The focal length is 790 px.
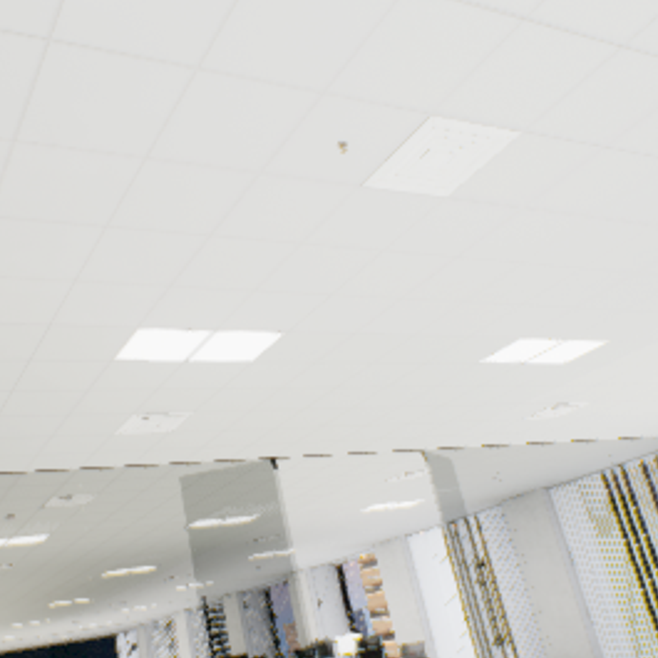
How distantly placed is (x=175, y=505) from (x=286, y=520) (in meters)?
3.11

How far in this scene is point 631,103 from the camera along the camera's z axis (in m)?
3.49

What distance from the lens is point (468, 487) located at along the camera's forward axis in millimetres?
12555

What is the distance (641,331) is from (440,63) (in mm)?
4317

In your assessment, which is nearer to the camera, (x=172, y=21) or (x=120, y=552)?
(x=172, y=21)

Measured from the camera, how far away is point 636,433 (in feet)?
35.9

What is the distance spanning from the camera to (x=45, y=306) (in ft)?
12.8

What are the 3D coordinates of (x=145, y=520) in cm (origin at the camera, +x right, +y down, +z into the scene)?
(-237, 243, 978)

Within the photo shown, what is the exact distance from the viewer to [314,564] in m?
19.5

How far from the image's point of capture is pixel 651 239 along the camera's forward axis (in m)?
4.92

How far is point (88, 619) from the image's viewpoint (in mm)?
22276

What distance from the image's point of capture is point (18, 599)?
14849 millimetres

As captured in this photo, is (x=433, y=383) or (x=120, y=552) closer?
(x=433, y=383)

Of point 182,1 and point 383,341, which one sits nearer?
point 182,1

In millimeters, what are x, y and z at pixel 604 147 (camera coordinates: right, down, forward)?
(1195, -806, 3785)

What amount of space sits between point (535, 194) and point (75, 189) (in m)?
2.21

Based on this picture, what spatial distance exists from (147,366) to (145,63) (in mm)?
2728

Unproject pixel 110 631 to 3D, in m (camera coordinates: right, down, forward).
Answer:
(-8.57, 11.74, 29.58)

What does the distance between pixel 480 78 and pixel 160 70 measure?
3.96ft

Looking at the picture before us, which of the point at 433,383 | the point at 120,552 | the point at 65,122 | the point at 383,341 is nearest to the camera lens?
the point at 65,122

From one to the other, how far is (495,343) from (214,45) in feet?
13.2

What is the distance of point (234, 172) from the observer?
323cm

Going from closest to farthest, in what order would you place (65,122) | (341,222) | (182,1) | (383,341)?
(182,1) < (65,122) < (341,222) < (383,341)
